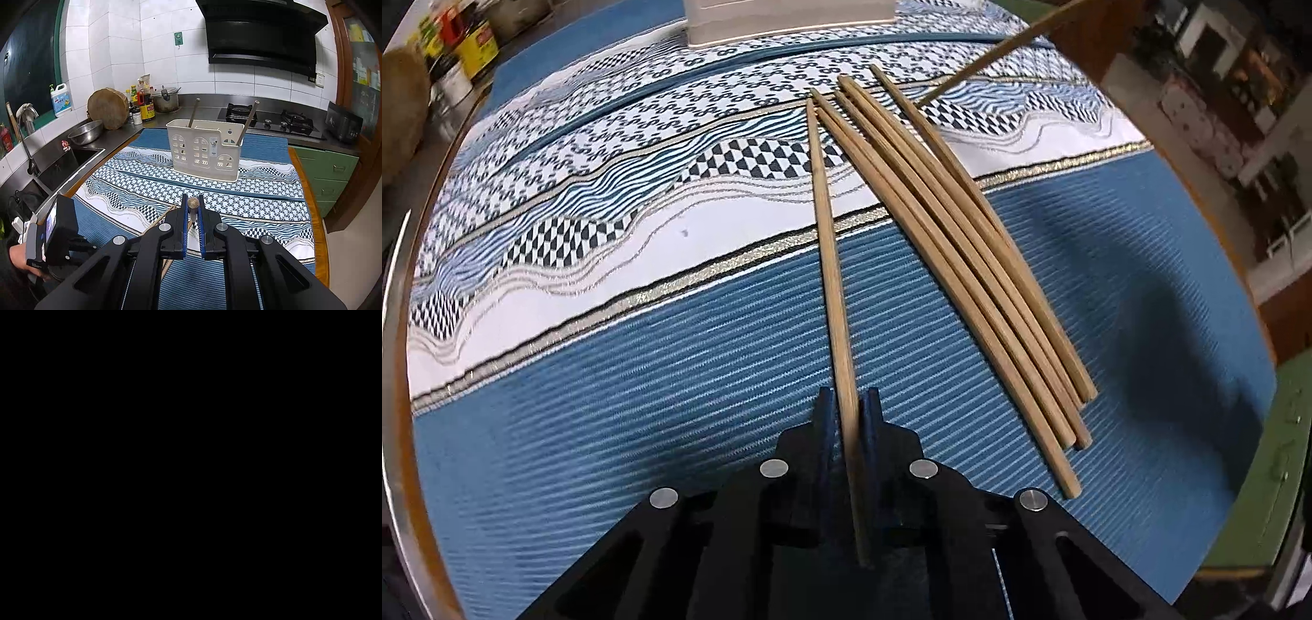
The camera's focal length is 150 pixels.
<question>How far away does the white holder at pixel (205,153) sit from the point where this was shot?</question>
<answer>~14.2 inches</answer>
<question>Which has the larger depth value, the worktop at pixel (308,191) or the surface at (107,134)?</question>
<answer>The surface at (107,134)</answer>
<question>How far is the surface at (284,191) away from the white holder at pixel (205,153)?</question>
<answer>~9.2 inches</answer>
